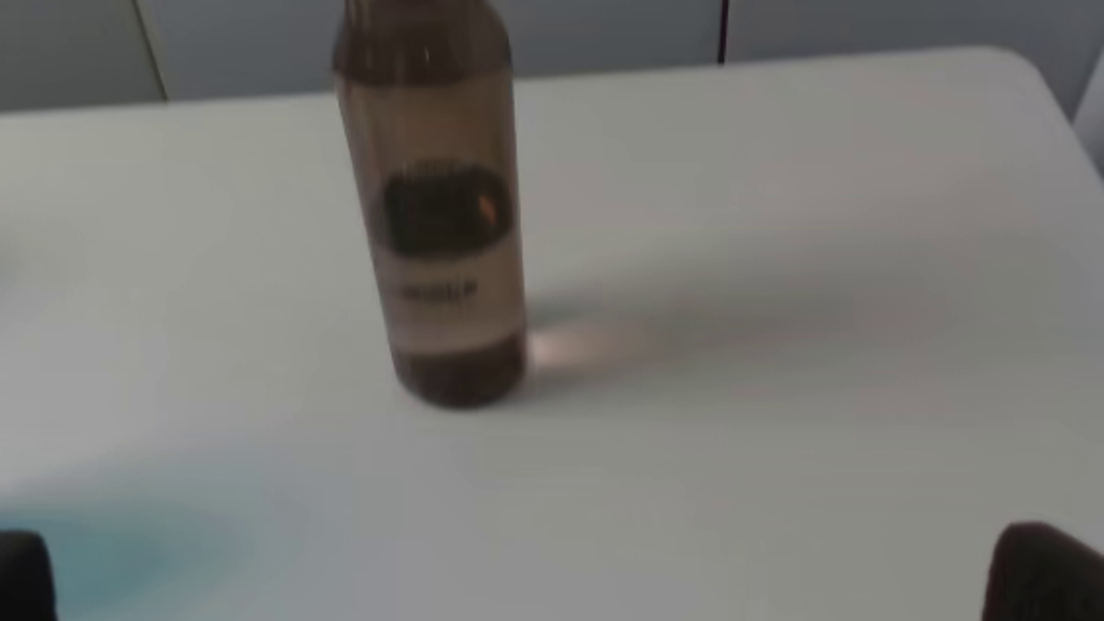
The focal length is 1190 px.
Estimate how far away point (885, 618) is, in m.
0.436
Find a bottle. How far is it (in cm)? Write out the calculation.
Pixel: (423, 59)
Edge pixels: (350, 148), (514, 138)
Span in the image = √((514 - 350)² + (148 - 138)²) = 164 px
Actual span ≈ 6.1 cm
Distance from the camera = focal length × actual span / span in the image = 1190 × 6.1 / 164 = 44.3 cm
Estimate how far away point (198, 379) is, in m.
0.544
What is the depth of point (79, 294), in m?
0.591
